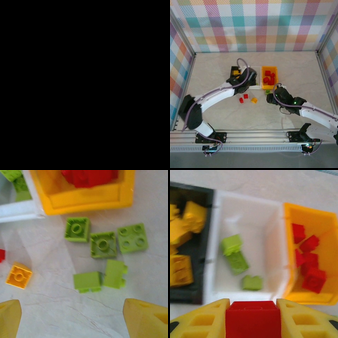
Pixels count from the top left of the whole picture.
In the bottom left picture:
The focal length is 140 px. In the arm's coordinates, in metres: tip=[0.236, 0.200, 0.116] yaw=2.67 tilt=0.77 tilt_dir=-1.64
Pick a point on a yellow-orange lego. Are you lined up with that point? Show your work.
Yellow-orange lego: pixel (19, 275)
Where the gripper would land if lowered straight down: (99, 296)
Error right in the image ~ -0.122 m
Error up in the image ~ 0.032 m
Image right, in the arm's axes = (cos(yaw), sin(yaw)) = (cos(2.67), sin(2.67)) = (-0.891, 0.454)
Image up, in the arm's axes = (-sin(yaw), cos(yaw)) = (-0.454, -0.891)
Move = error right * image right + error up * image up = -0.122 * (-0.891, 0.454) + 0.032 * (-0.454, -0.891) = (0.094, -0.084) m
Target = tip + move = (0.236, 0.200) + (0.094, -0.084) = (0.330, 0.116) m
Distance to move = sqrt(0.094**2 + (-0.084)**2) = 0.126 m
Lined up (within 0.02 m)? 0.126 >= 0.02, so no
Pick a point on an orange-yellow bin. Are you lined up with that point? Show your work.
Orange-yellow bin: pixel (85, 199)
Where the gripper would land if lowered straight down: (99, 296)
Error right in the image ~ -0.002 m
Error up in the image ~ 0.123 m
Image right, in the arm's axes = (cos(yaw), sin(yaw)) = (cos(2.67), sin(2.67)) = (-0.891, 0.454)
Image up, in the arm's axes = (-sin(yaw), cos(yaw)) = (-0.454, -0.891)
Move = error right * image right + error up * image up = -0.002 * (-0.891, 0.454) + 0.123 * (-0.454, -0.891) = (-0.054, -0.111) m
Target = tip + move = (0.236, 0.200) + (-0.054, -0.111) = (0.182, 0.089) m
Distance to move = sqrt((-0.054)**2 + (-0.111)**2) = 0.123 m
Lined up (within 0.02 m)? 0.123 >= 0.02, so no
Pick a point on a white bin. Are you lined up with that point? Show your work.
White bin: pixel (5, 210)
Where the gripper would land if lowered straight down: (99, 296)
Error right in the image ~ -0.137 m
Error up in the image ~ 0.138 m
Image right, in the arm's axes = (cos(yaw), sin(yaw)) = (cos(2.67), sin(2.67)) = (-0.891, 0.454)
Image up, in the arm's axes = (-sin(yaw), cos(yaw)) = (-0.454, -0.891)
Move = error right * image right + error up * image up = -0.137 * (-0.891, 0.454) + 0.138 * (-0.454, -0.891) = (0.059, -0.185) m
Target = tip + move = (0.236, 0.200) + (0.059, -0.185) = (0.295, 0.015) m
Distance to move = sqrt(0.059**2 + (-0.185)**2) = 0.194 m
Lined up (within 0.02 m)? 0.194 >= 0.02, so no
